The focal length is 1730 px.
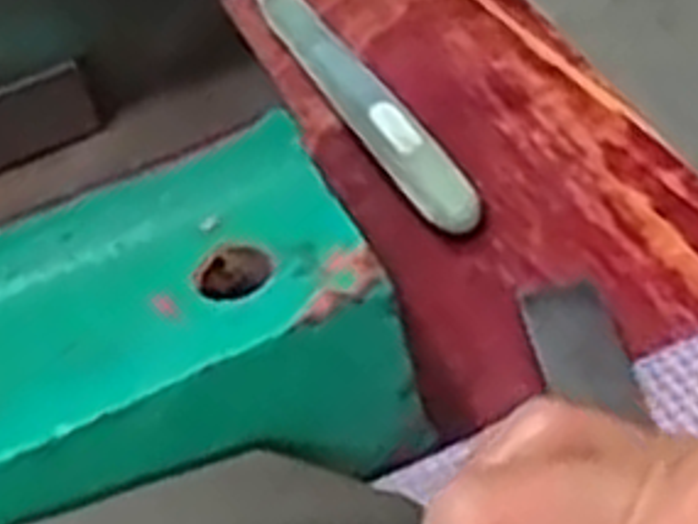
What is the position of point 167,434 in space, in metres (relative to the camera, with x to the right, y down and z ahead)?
(-0.033, 0.031, 0.321)

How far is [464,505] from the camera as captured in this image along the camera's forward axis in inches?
10.02

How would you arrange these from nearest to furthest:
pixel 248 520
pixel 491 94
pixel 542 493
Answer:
1. pixel 542 493
2. pixel 248 520
3. pixel 491 94

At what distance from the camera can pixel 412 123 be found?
0.423m

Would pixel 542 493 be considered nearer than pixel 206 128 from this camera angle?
Yes

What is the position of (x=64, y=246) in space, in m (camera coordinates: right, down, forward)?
(-0.054, -0.003, 0.338)

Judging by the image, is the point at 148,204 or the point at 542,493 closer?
the point at 542,493

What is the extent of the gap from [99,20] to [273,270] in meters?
0.059

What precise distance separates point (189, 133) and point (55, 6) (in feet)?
0.122

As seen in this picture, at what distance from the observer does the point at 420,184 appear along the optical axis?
406mm

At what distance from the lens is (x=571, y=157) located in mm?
421

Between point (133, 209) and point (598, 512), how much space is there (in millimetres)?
126

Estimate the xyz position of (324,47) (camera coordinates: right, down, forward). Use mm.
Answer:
(-7, -57, 456)

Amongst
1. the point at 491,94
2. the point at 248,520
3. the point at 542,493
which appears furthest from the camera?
the point at 491,94

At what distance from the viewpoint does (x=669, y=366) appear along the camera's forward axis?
13.97 inches

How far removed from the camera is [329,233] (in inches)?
13.10

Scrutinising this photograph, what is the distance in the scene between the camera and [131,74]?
0.344 meters

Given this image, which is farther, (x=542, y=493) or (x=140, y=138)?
(x=140, y=138)

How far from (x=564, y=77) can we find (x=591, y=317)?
0.103 metres

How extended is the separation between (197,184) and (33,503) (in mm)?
68

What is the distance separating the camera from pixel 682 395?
1.153ft

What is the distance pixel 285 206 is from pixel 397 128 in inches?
3.67

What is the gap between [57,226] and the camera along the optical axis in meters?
0.339
